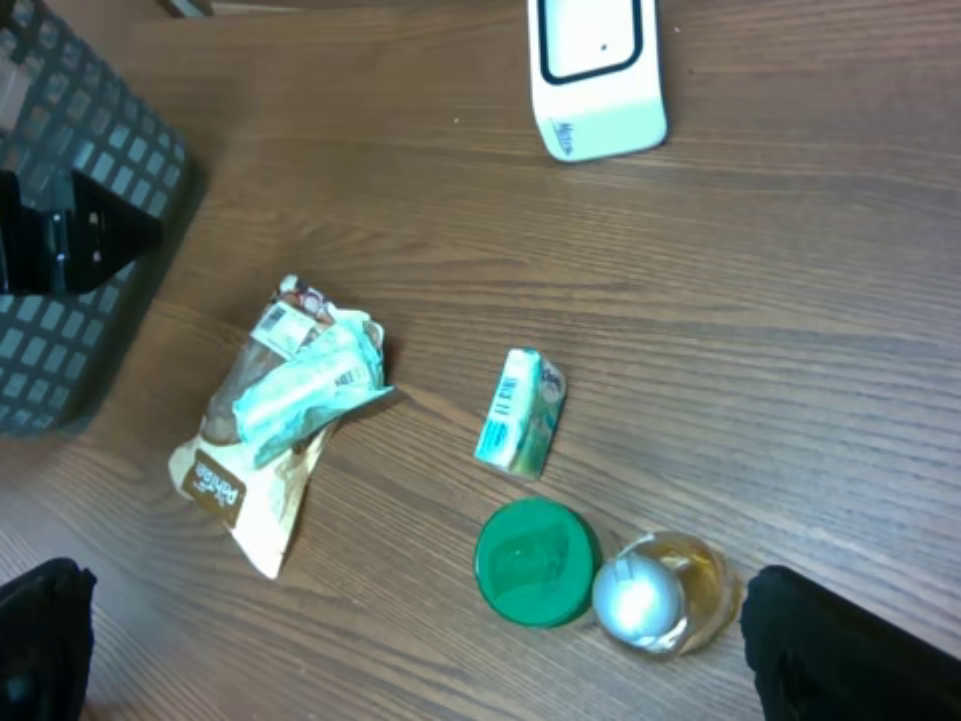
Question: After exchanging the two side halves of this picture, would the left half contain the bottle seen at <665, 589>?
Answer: yes

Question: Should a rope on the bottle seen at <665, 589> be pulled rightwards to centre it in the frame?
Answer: no

